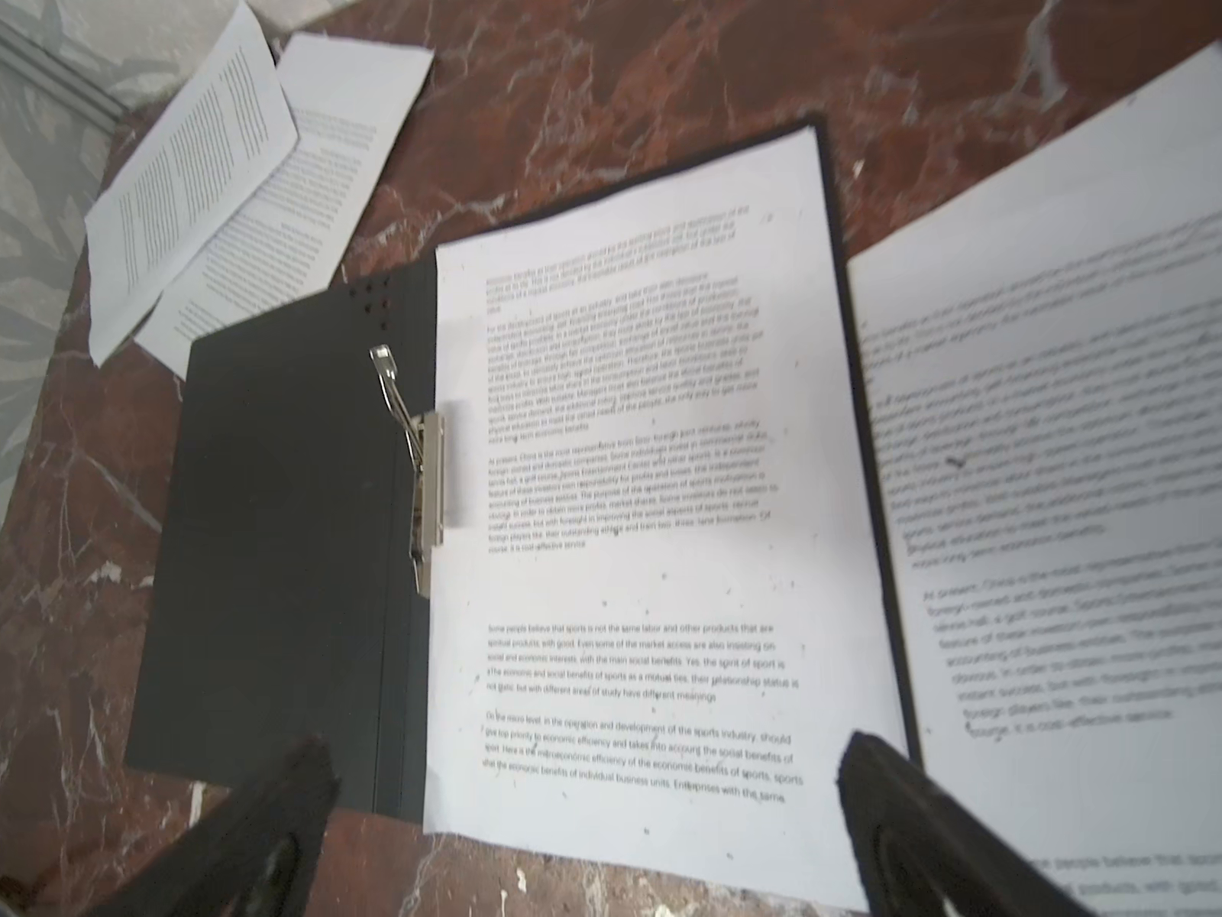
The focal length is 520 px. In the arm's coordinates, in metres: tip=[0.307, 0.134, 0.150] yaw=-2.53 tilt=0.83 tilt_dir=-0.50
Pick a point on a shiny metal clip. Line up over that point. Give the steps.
Shiny metal clip: at (433, 475)
Where the gripper would land: (719, 672)
Offset right in the picture: about -0.139 m
Offset up in the picture: about 0.089 m
Picture right, in the arm's axes = (cos(yaw), sin(yaw)) = (cos(-2.53), sin(-2.53)) = (-0.819, -0.574)
Picture up, in the arm's axes = (-sin(yaw), cos(yaw)) = (0.574, -0.819)
Move = offset right * picture right + offset up * picture up = -0.139 * (-0.819, -0.574) + 0.089 * (0.574, -0.819) = (0.165, 0.007) m
New position = tip + move = (0.307, 0.134) + (0.165, 0.007) = (0.472, 0.141) m
Distance to move = sqrt(0.165^2 + 0.007^2) = 0.165 m
Already lined up (within 0.02 m)? 0.165 >= 0.02, so no
